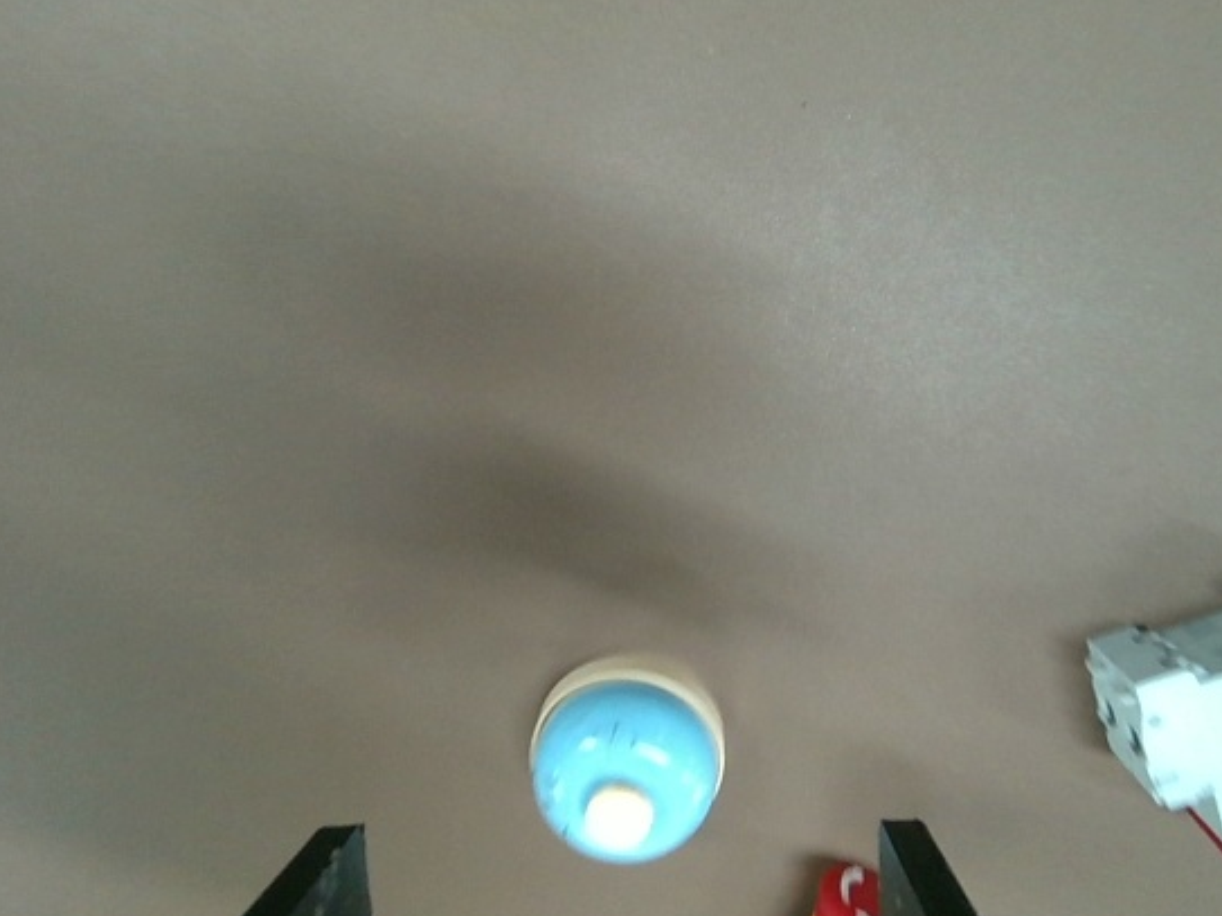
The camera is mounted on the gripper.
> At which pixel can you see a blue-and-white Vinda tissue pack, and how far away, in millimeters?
I can't spot any blue-and-white Vinda tissue pack.
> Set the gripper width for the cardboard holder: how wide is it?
The camera can't see the cardboard holder from here.
